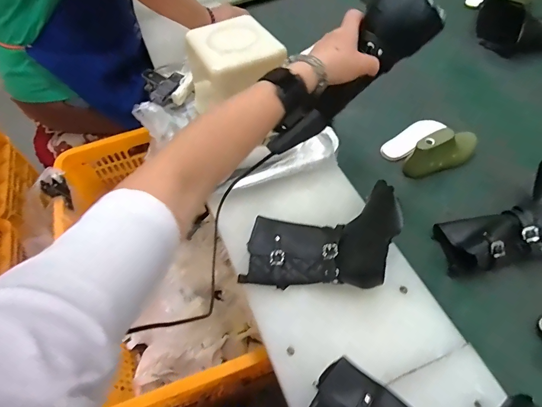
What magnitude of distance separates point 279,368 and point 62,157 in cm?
68.1

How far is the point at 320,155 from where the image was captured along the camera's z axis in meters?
0.60

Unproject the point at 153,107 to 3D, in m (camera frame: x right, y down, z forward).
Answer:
(-0.196, -0.159, 0.533)

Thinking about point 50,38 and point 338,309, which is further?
point 50,38

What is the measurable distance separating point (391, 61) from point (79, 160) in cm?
71.5

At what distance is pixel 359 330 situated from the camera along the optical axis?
1.492 ft

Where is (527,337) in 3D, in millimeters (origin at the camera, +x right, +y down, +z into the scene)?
(361, 191, 498)

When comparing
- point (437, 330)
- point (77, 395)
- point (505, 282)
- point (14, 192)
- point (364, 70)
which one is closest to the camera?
point (77, 395)

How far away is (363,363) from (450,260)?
0.23 m

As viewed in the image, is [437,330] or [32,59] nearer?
[437,330]

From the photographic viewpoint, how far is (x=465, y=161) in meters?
0.67

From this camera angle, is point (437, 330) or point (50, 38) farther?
point (50, 38)

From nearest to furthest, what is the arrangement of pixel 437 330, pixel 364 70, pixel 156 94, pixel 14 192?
pixel 364 70, pixel 437 330, pixel 156 94, pixel 14 192

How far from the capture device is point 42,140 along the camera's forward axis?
850mm

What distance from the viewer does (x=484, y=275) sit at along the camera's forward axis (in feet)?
1.77

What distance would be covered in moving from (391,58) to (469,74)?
19.67 inches

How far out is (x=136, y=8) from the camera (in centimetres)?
86.3

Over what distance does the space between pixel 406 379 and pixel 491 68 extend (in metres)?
0.77

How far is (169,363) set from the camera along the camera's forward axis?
0.75 metres

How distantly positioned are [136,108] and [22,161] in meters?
0.97

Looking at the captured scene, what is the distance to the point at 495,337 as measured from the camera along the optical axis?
50.2cm

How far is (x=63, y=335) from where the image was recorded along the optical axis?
15.8 centimetres

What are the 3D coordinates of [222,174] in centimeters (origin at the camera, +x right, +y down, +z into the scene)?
(-5.0, -2.9, 33.5)
